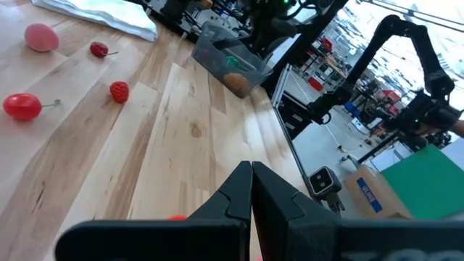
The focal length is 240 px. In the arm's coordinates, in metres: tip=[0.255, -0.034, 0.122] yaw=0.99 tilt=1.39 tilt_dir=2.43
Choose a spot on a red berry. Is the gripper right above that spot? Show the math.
Red berry: at (118, 87)
Going straight down, the gripper lands: below the picture
Offset right in the picture ≈ -0.107 m
Offset up in the picture ≈ 0.204 m
Picture right, in the arm's axes = (cos(yaw), sin(yaw)) = (cos(0.99), sin(0.99)) = (0.549, 0.836)
Picture up, in the arm's axes = (-sin(yaw), cos(yaw)) = (-0.836, 0.549)
Move = offset right * picture right + offset up * picture up = -0.107 * (0.549, 0.836) + 0.204 * (-0.836, 0.549) = (-0.229, 0.023) m
Target = tip + move = (0.255, -0.034) + (-0.229, 0.023) = (0.026, -0.011) m
Distance to move = sqrt((-0.229)^2 + 0.023^2) = 0.230 m
Lined up (within 0.02 m)? 0.230 >= 0.02, so no
